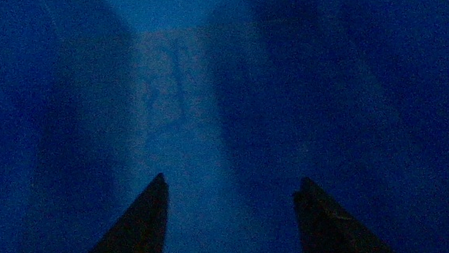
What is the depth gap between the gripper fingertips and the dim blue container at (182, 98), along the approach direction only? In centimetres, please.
about 17.6 centimetres
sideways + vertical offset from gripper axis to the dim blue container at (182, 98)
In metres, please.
0.032 metres to the left, 0.060 metres down
